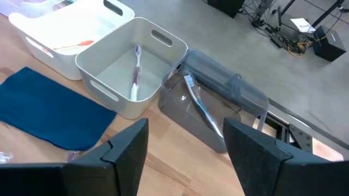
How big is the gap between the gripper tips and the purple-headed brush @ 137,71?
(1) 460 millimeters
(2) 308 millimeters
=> 2
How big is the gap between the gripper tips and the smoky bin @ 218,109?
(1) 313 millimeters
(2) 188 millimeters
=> 1
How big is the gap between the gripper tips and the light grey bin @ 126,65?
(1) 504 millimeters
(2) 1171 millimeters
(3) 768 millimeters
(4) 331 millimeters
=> 4
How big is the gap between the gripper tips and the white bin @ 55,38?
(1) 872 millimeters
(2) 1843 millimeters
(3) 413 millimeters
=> 3
